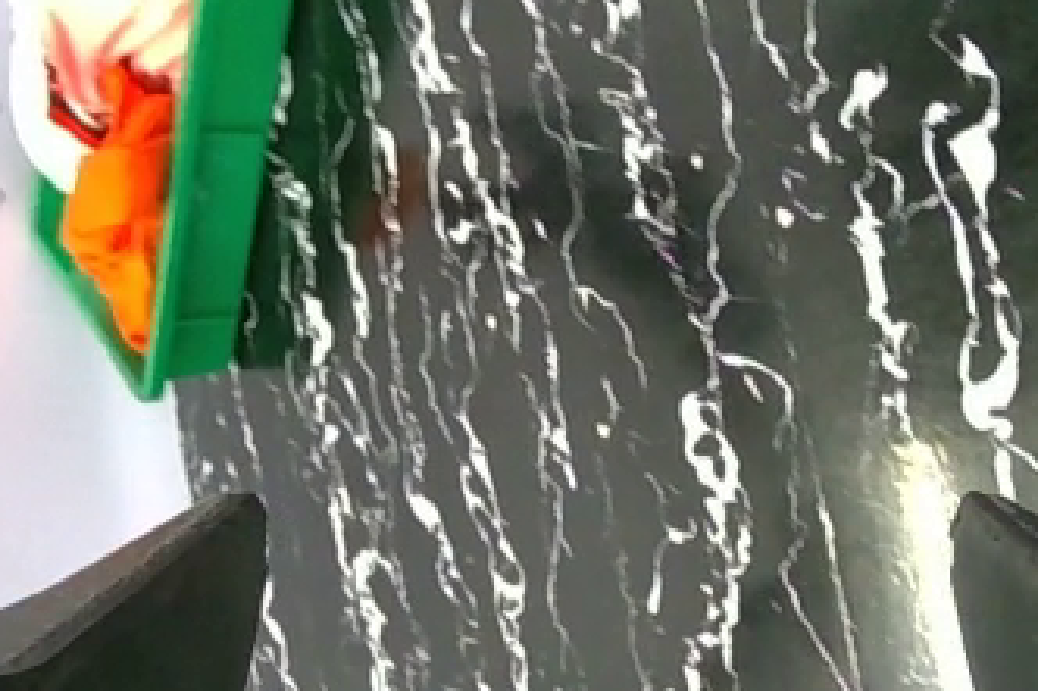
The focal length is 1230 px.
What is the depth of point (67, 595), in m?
0.11
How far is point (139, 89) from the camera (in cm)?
73.1
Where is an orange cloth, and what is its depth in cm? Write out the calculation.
Location: (117, 204)
Opposite edges: (104, 297), (131, 67)
Apparent size = √((131 − 104)² + (297 − 67)²) = 232 px
True size ≈ 14.1 cm
Depth = focal length × true size / apparent size = 1230 × 14.1 / 232 = 74.8 cm
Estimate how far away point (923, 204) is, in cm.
39.4
